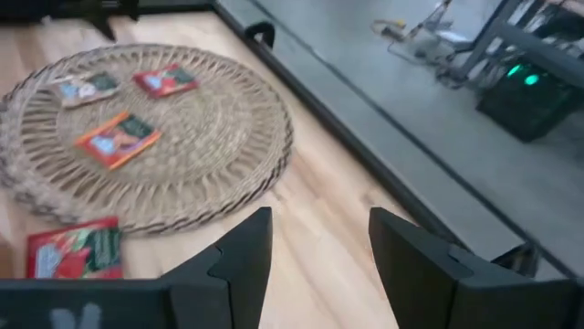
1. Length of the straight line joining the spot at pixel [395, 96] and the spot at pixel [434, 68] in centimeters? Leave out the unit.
86
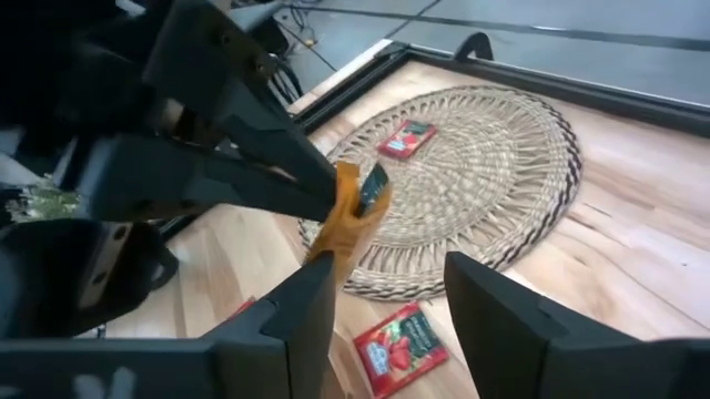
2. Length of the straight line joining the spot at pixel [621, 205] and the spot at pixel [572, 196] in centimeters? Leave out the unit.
4
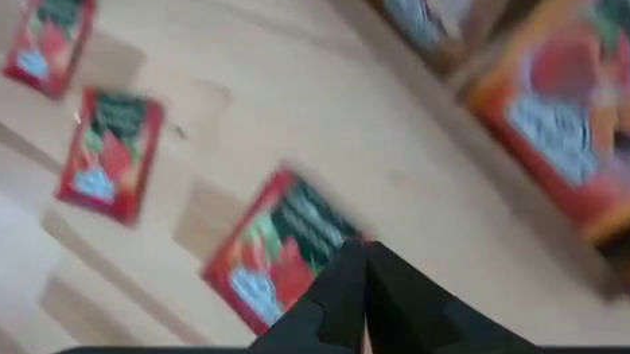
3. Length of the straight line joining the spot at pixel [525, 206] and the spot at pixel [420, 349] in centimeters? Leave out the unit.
13
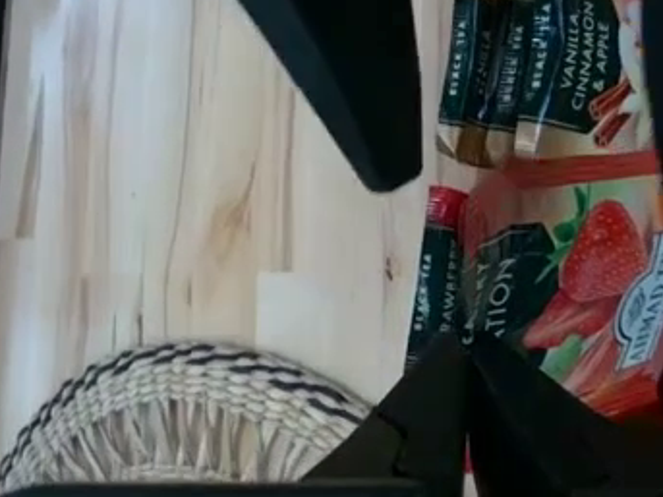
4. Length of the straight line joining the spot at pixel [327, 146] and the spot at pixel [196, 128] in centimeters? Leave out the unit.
8
